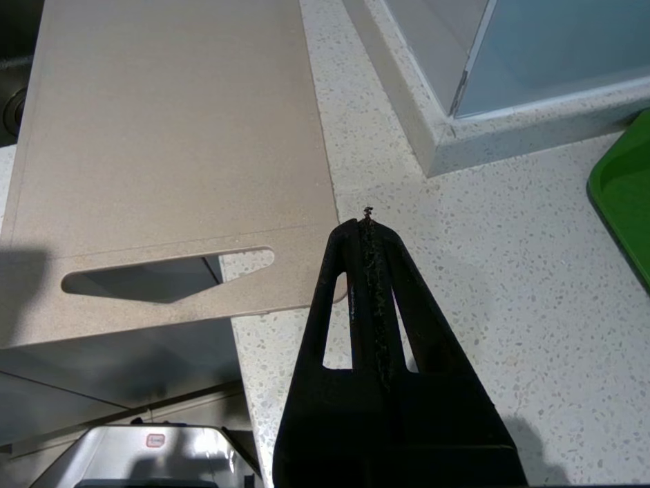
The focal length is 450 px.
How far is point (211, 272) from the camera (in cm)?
32.8
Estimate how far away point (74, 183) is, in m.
0.347
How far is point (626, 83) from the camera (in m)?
0.327
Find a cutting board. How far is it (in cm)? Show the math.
Location: (170, 170)
Edges: (12, 173), (329, 173)
Span in pixels = 329 − 12 = 317 px
Real span ≈ 25.2 cm
Depth = focal length × real span ÷ span in pixels = 450 × 25.2 ÷ 317 = 35.8 cm
